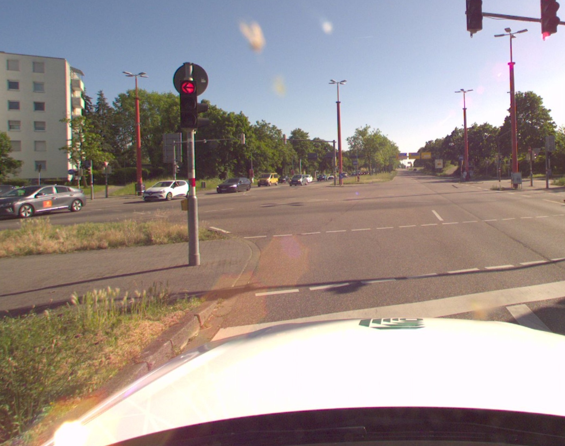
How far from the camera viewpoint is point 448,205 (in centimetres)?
1609

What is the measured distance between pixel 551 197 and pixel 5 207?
2545 centimetres

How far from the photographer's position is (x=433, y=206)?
15862 mm

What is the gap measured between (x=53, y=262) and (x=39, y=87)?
66159mm

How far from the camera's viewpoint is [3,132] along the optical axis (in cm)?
6422

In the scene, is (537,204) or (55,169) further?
(55,169)

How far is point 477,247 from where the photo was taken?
7.34 meters

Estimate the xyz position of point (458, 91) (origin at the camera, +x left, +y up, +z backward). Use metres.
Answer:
(-24.27, 17.77, -48.88)

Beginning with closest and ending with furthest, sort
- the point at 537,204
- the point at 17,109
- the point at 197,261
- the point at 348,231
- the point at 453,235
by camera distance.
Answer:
1. the point at 197,261
2. the point at 453,235
3. the point at 348,231
4. the point at 537,204
5. the point at 17,109

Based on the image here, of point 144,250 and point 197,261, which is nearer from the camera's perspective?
point 197,261

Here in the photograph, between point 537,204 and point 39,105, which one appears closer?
point 537,204

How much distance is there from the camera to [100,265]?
27.1 ft

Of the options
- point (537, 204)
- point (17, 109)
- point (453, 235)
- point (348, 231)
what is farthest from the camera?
point (17, 109)

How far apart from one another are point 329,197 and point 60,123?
5457 centimetres

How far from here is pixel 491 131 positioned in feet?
206

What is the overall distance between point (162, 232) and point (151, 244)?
1.40 ft

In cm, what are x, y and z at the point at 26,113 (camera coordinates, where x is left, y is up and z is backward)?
(3417, 1566, -6455)

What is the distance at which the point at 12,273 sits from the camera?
8.28 m

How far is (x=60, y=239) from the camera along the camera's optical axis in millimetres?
11071

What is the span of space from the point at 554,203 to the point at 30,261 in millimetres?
17507

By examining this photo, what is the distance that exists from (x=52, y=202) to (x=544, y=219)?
22.0 meters

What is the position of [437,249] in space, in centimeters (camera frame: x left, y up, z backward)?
(-308, -55, -742)

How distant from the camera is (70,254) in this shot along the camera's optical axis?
993cm
